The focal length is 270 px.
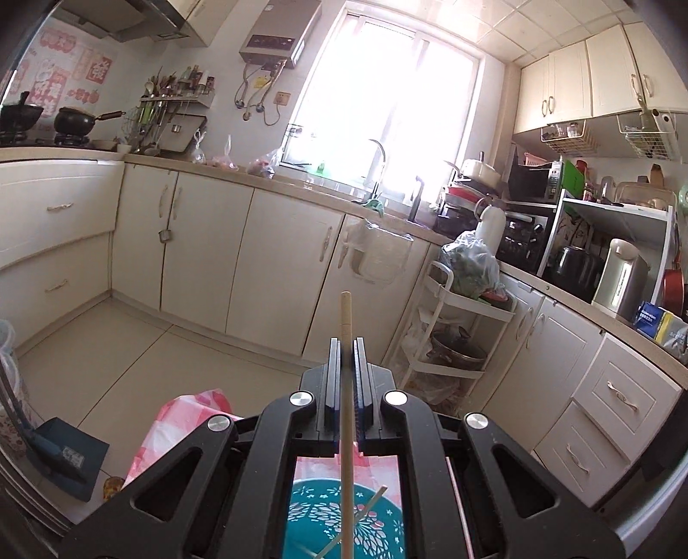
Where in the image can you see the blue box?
[650,317]

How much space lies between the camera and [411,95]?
1.398m

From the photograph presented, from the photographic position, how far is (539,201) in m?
1.066

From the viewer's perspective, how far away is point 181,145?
120.0cm

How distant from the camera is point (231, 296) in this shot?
1079 millimetres

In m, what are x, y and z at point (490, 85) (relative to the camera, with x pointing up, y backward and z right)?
(1.400, -1.298, 1.074)

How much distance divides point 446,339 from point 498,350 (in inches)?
9.32

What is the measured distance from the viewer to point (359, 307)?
1103 millimetres

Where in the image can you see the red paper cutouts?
[93, 71]

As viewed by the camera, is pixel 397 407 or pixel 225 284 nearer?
pixel 397 407

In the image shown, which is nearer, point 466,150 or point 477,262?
point 477,262

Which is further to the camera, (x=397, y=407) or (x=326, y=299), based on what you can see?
(x=326, y=299)

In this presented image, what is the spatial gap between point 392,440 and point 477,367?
3.527ft

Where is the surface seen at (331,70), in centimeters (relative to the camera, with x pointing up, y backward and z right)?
(134.6, -132.2, -6.8)

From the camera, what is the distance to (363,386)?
0.288 feet

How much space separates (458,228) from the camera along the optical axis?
136.4cm

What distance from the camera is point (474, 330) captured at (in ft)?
3.647

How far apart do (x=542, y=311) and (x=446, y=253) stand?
436mm

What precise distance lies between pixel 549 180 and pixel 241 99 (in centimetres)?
183.5
